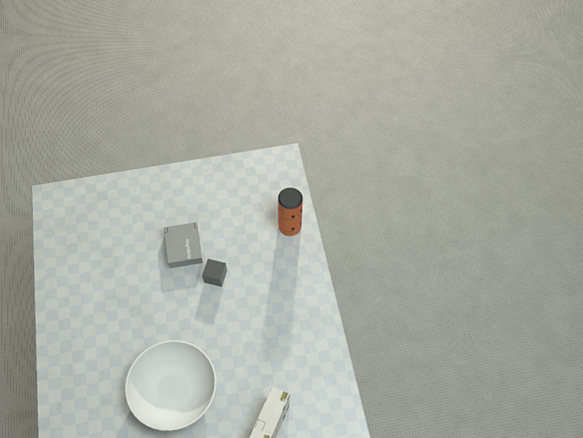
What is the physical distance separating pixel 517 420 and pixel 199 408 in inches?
44.03

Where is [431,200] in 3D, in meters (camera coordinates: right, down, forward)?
(0.488, -0.065, 2.396)

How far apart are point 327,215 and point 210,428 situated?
3.697 feet

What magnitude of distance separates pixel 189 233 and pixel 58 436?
0.492 meters

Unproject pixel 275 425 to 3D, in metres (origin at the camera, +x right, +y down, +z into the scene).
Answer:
(-0.030, 0.381, 1.269)

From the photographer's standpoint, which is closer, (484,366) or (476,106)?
(484,366)

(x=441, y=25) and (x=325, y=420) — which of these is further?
(x=441, y=25)

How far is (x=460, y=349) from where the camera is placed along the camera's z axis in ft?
7.038

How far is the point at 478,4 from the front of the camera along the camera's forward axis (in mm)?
2838

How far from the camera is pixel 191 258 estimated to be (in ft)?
4.924

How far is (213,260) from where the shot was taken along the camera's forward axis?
4.874 feet

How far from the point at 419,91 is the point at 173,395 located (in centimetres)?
166.0

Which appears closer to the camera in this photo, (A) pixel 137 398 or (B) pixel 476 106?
(A) pixel 137 398

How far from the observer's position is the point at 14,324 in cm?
216.9

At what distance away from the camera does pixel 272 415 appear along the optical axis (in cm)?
127.8

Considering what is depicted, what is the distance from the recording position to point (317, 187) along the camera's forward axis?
2.415 meters

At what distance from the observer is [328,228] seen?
234.1cm
